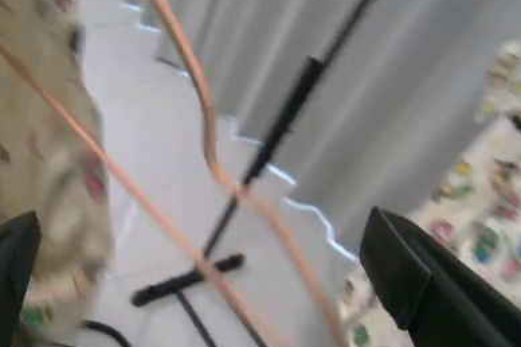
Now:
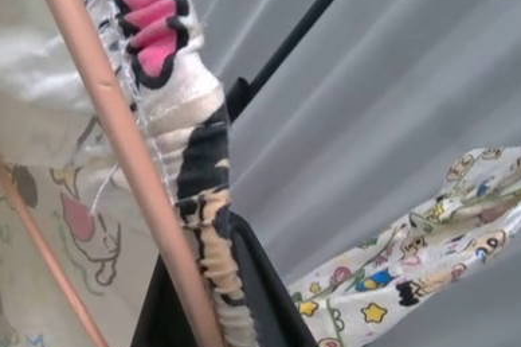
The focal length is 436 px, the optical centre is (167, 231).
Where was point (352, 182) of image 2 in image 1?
[426, 144]
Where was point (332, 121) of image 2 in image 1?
[394, 87]
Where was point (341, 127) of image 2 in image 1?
[405, 90]
